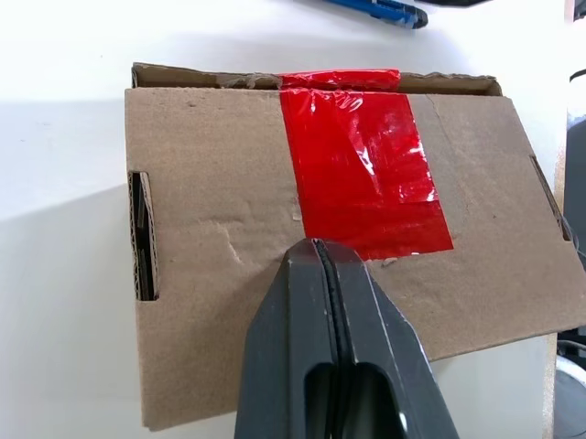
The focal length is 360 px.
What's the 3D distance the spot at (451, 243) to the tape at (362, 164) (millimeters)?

39 mm

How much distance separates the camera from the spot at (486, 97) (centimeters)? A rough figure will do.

15 cm

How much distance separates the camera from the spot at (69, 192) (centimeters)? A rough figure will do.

12 cm

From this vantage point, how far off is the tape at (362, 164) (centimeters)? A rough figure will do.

12 cm

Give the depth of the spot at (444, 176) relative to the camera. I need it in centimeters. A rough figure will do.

13 cm

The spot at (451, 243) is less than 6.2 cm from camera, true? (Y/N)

N

